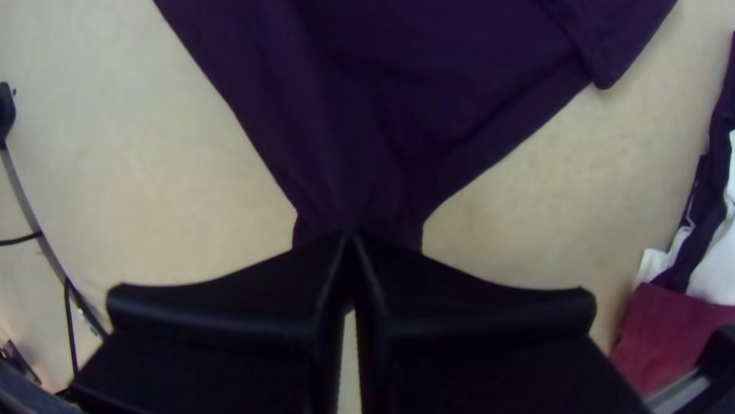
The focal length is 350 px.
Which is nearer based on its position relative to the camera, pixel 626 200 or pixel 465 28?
pixel 465 28

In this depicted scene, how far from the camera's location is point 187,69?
6.96 inches

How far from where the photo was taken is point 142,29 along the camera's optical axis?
0.169 m

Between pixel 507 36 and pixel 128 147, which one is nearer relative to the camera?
pixel 507 36

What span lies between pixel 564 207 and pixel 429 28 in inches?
5.42

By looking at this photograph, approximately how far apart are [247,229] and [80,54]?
0.605 feet

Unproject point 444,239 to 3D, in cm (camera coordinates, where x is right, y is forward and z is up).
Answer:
(4.5, 20.1, -2.0)

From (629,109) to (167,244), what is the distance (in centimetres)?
32.4

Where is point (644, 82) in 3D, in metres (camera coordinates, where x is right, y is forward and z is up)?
(0.199, 0.177, 0.076)

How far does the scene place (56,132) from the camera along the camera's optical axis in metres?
0.186

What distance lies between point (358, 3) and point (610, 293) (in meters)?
0.268

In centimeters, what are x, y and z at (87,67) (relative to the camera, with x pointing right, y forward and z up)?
(-20.1, 17.4, 9.0)

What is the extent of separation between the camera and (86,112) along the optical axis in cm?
18.2

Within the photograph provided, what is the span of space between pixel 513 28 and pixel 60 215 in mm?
355

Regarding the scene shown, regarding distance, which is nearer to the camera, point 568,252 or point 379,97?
point 379,97

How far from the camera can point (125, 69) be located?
0.176m

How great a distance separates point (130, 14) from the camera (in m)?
0.166

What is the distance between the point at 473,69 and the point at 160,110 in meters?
0.189

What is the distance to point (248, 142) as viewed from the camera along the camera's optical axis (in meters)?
0.187

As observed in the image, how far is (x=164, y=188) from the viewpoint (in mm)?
195

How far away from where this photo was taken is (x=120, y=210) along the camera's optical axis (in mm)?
199
